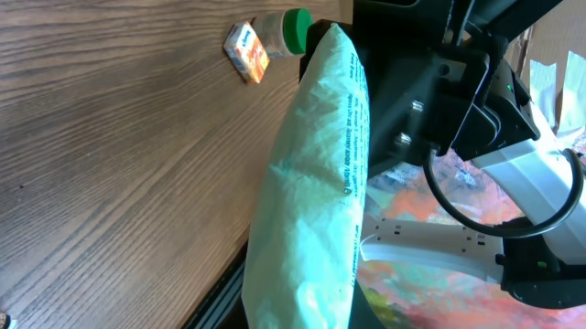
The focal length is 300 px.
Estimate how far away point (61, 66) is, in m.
0.244
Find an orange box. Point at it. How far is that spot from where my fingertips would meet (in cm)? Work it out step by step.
Where the fingertips would meet: at (290, 270), depth ≈ 9.5 cm
Orange box: at (243, 46), depth ≈ 41.3 cm
Ahead = object depth - fingertip depth = 41.3 - 9.5 = 31.8 cm
Right of the fingertips ≈ -7.0 cm
Down from the fingertips ≈ -20.0 cm
Total distance = √(ahead² + right² + down²) = √(31.8² + (-7.0)² + (-20.0)²) = 38.2 cm
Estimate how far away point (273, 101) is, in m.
0.542
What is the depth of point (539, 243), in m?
0.343
